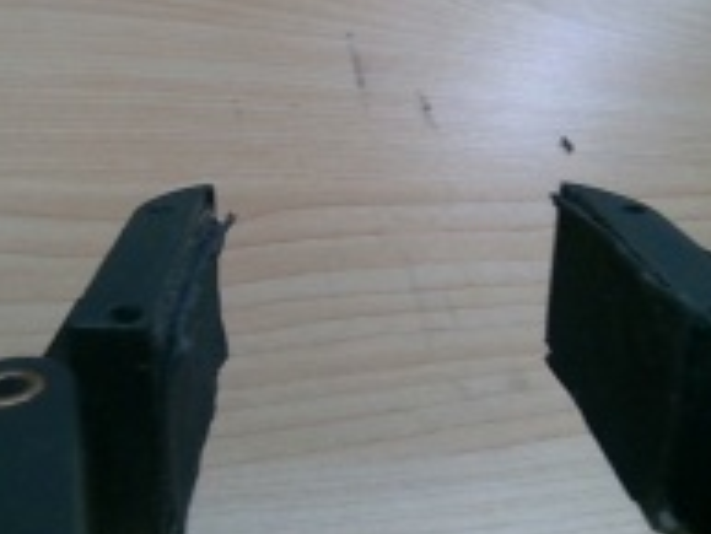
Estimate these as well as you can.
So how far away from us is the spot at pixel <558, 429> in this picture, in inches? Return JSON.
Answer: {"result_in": 8.0}
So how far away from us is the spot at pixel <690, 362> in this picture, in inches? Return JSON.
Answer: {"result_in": 3.0}
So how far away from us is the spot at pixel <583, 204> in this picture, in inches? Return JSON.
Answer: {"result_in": 3.8}
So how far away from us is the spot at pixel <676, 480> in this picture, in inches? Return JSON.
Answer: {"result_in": 3.1}
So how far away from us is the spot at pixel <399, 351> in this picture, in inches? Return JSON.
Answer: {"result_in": 8.1}
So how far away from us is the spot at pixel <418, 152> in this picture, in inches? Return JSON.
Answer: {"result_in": 10.0}
